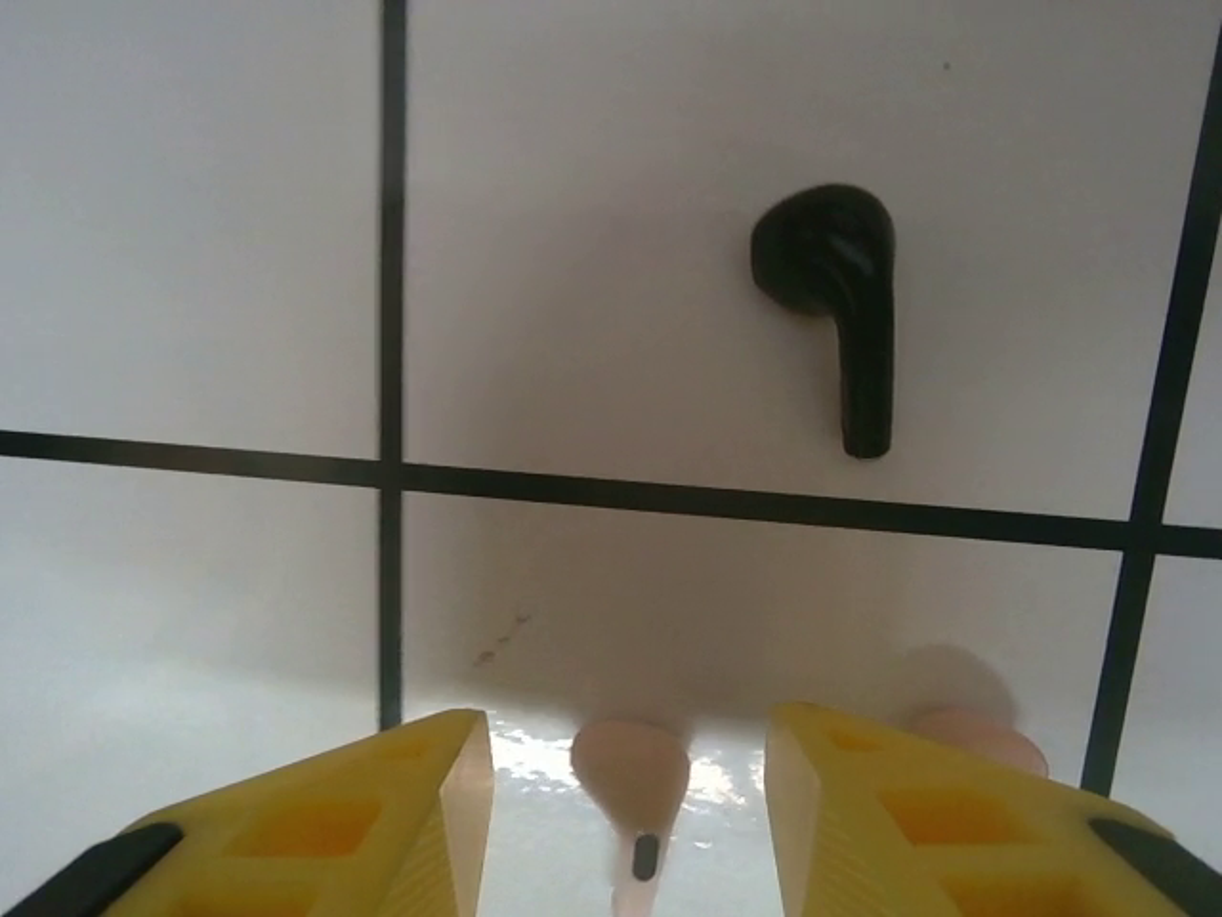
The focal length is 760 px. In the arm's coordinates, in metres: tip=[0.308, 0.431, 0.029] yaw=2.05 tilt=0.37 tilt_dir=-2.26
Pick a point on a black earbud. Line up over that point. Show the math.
Black earbud: at (865, 325)
Where the gripper would land: (640, 697)
Offset right in the image ≈ 0.029 m
Offset up in the image ≈ 0.051 m
Image right, in the arm's axes = (cos(yaw), sin(yaw)) = (cos(2.05), sin(2.05)) = (-0.461, 0.887)
Image up, in the arm's axes = (-sin(yaw), cos(yaw)) = (-0.887, -0.461)
Move = offset right · image right + offset up · image up = 0.029 · (-0.461, 0.887) + 0.051 · (-0.887, -0.461) = (-0.059, 0.002) m
New position = tip + move = (0.308, 0.431) + (-0.059, 0.002) = (0.249, 0.433) m
Length of the move = √((-0.059)² + 0.002²) = 0.059 m
Lined up already (within 0.02 m)? 0.059 ≥ 0.02, so no
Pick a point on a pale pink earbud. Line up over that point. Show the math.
Pale pink earbud: at (632, 774)
Where the gripper would land: (640, 697)
Offset right in the image ≈ -0.001 m
Offset up in the image ≈ -0.011 m
Image right, in the arm's axes = (cos(yaw), sin(yaw)) = (cos(2.05), sin(2.05)) = (-0.461, 0.887)
Image up, in the arm's axes = (-sin(yaw), cos(yaw)) = (-0.887, -0.461)
Move = offset right · image right + offset up · image up = -0.001 · (-0.461, 0.887) + (-0.011) · (-0.887, -0.461) = (0.010, 0.004) m
New position = tip + move = (0.308, 0.431) + (0.010, 0.004) = (0.318, 0.435) m
Length of the move = √(0.010² + 0.004²) = 0.011 m
Lined up already (within 0.02 m)? 0.011 < 0.02, so yes
